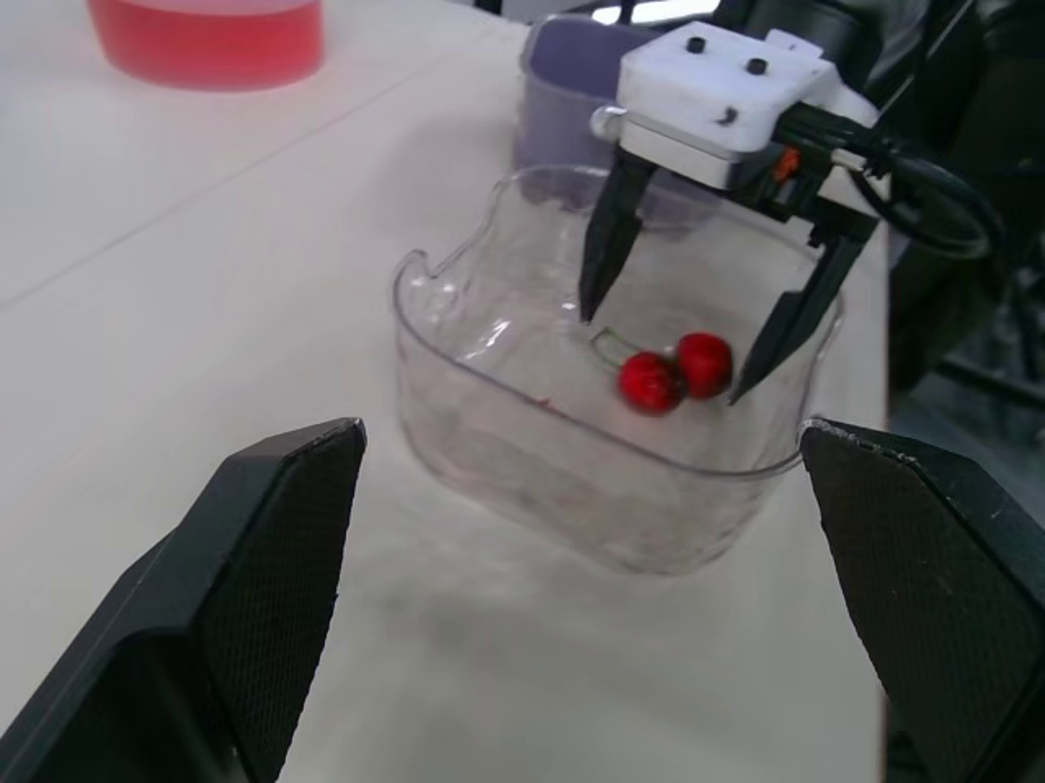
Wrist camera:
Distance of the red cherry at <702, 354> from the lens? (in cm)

It's 29.6 centimeters away.

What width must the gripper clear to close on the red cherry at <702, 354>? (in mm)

Best guess: 24 millimeters.

